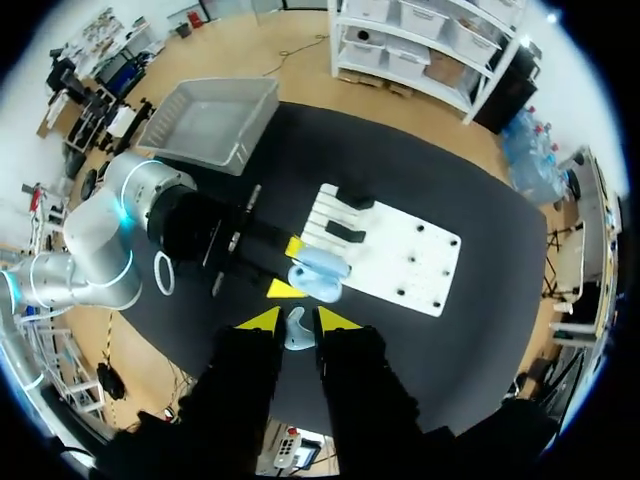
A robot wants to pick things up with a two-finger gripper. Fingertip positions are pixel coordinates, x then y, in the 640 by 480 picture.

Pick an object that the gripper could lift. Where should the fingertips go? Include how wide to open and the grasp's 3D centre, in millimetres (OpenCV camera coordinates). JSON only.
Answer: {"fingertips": [[322, 225], [364, 243]], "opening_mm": 77, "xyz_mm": [62, 2, 354]}

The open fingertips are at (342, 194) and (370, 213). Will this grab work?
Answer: No

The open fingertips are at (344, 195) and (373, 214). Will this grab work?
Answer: No

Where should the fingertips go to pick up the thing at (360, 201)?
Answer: [[348, 214], [357, 191]]

